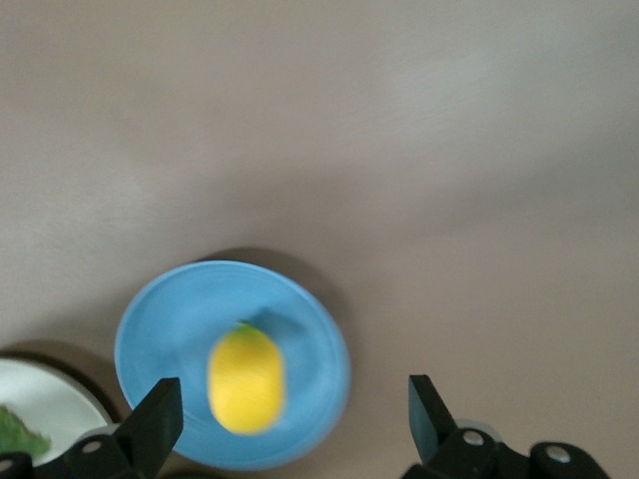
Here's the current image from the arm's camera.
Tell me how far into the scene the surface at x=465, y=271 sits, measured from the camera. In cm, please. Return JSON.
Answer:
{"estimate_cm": 32.4}
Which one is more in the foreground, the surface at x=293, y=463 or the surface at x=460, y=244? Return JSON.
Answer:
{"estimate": "surface at x=460, y=244"}
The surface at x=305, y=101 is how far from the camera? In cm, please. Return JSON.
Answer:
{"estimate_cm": 30.1}
